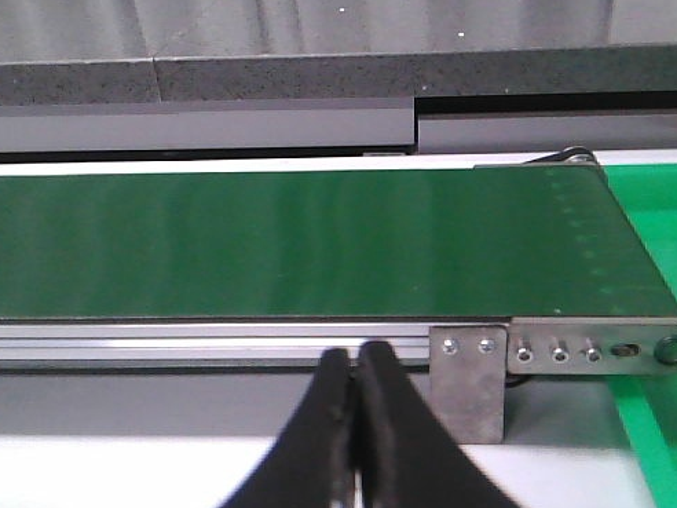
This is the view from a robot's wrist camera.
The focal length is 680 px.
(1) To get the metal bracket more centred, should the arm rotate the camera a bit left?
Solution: no
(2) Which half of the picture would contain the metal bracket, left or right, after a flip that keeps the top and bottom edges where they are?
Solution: left
